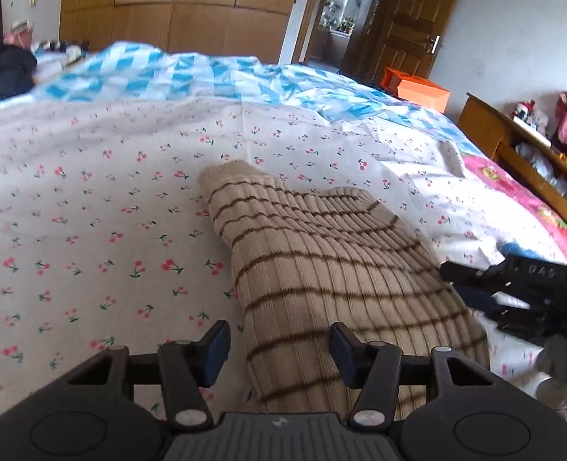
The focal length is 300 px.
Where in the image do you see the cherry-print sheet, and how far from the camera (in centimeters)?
(74, 219), 25.3 centimeters

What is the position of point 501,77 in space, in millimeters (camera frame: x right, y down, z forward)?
(1505, -1109, 1505)

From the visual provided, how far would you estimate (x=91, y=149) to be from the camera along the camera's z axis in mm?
319

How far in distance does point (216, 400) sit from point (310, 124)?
415 mm

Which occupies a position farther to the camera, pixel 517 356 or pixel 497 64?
pixel 497 64

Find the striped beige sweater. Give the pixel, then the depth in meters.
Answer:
(318,268), 0.192 meters

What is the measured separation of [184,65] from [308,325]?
86.3 cm

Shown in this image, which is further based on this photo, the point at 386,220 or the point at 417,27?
the point at 417,27

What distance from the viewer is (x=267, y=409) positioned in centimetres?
14.0

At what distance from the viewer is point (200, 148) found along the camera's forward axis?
383 mm

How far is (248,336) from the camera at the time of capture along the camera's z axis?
164mm

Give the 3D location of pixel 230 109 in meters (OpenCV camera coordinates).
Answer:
(-0.085, -0.197, 0.461)

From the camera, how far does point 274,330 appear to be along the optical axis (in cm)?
15.8

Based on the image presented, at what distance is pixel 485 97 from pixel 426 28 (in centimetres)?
85.9

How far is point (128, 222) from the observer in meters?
0.263

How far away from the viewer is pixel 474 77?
1719 millimetres

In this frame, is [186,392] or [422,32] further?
[422,32]

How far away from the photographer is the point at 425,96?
1087 millimetres

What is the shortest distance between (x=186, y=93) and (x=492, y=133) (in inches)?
57.97
